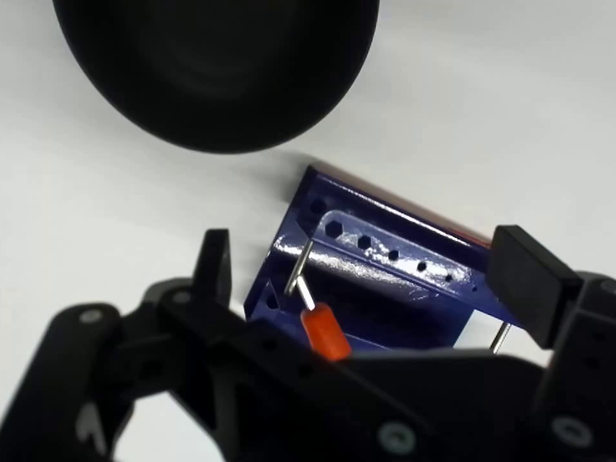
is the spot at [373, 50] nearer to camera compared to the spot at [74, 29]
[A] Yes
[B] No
B
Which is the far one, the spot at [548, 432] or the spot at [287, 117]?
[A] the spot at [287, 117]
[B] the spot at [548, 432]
A
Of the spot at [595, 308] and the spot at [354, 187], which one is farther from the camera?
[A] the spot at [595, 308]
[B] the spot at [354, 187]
B
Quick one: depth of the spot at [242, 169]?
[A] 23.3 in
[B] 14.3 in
B
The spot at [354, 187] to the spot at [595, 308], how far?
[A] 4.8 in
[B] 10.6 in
B
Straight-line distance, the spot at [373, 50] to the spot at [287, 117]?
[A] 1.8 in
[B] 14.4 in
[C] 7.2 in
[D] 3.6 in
D
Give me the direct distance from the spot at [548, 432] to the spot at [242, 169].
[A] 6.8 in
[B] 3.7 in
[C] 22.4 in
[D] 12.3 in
D
